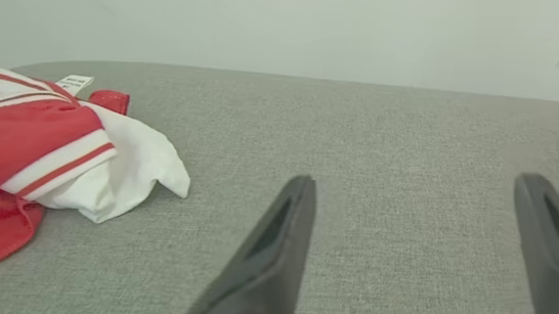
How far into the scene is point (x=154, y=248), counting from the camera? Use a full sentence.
Point (x=154, y=248) sits 28.2 cm from the camera.
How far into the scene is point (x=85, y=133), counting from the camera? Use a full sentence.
Point (x=85, y=133) sits 30.7 cm from the camera.
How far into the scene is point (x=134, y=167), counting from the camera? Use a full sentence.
Point (x=134, y=167) sits 32.2 cm from the camera.
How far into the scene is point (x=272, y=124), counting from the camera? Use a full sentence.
Point (x=272, y=124) sits 40.2 cm from the camera.
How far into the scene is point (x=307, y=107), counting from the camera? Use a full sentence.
Point (x=307, y=107) sits 42.8 cm from the camera.
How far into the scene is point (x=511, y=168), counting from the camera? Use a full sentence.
Point (x=511, y=168) sits 33.0 cm from the camera.
